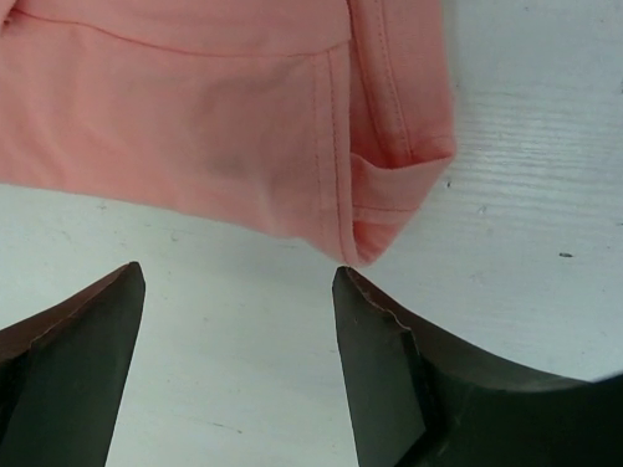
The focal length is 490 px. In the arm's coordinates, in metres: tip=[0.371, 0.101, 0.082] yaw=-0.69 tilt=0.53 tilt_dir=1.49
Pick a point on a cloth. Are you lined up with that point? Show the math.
Cloth: pixel (241, 70)
Going straight down, the gripper lands at: (282, 211)
Gap right in the image ≈ -0.020 m
Gap up in the image ≈ 0.051 m
Image right, in the arm's axes = (cos(yaw), sin(yaw)) = (cos(-0.69), sin(-0.69)) = (0.771, -0.637)
Image up, in the arm's axes = (-sin(yaw), cos(yaw)) = (0.637, 0.771)
Move = gap right × image right + gap up × image up = -0.020 × (0.771, -0.637) + 0.051 × (0.637, 0.771) = (0.017, 0.052) m
Goal = tip + move = (0.371, 0.101) + (0.017, 0.052) = (0.388, 0.153) m
Length of the move = √(0.017² + 0.052²) = 0.055 m
Lined up (within 0.02 m)? 0.055 ≥ 0.02, so no
